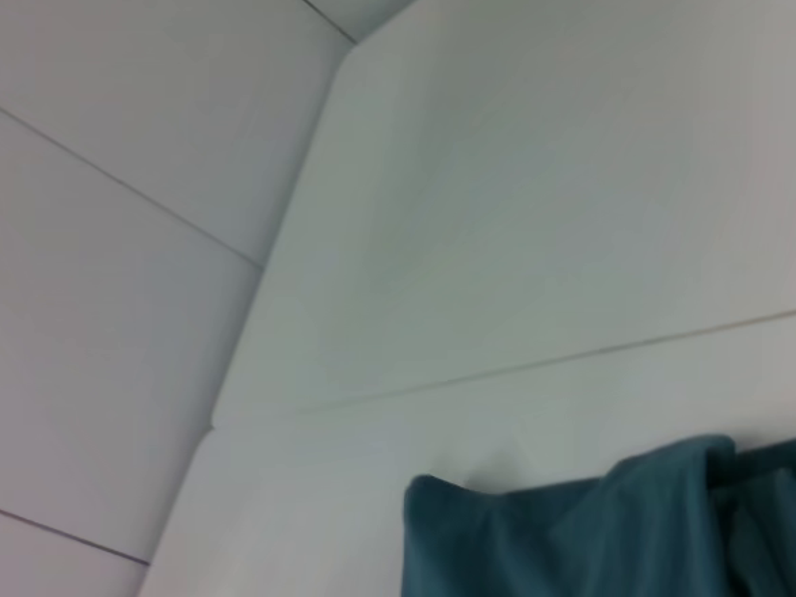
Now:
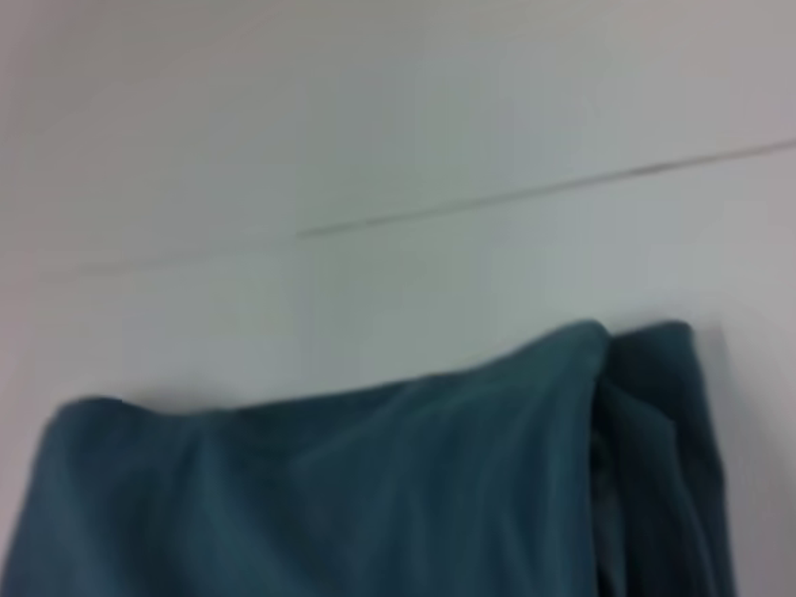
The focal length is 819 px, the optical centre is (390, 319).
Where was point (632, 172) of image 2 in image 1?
out of view
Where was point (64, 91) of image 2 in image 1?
[424, 245]
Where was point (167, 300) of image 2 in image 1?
[508, 404]
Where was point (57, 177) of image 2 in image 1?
[426, 312]
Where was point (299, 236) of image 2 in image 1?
[595, 356]
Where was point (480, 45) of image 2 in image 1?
[723, 199]
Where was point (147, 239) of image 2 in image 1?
[490, 359]
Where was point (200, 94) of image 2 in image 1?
[518, 245]
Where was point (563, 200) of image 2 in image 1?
[787, 327]
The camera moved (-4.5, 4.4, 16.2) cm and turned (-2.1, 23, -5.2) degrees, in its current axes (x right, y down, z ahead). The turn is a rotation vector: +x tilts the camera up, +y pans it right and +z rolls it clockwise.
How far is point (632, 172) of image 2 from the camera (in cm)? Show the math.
Match in image 1: out of view, so can't triangulate
Estimated depth ≈ 30.8 cm
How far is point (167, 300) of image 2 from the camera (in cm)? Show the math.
Match in image 1: (508, 404)
Lens distortion: small
With the camera's turn undone = (508, 404) rotated by (2.1, -23, 5.2) degrees = (167, 370)
Disparity in y = 370 - 300 = 70 px
Pixels from centre = 370 - 319 = 51 px
Depth = (focal length × move down - pixels from centre × move ahead) / disparity = (819 × 4.4 - 51 × 16.2) / 70 = (3603.6 - 826.2) / 70 = 2777.4 / 70 = 39.7 cm
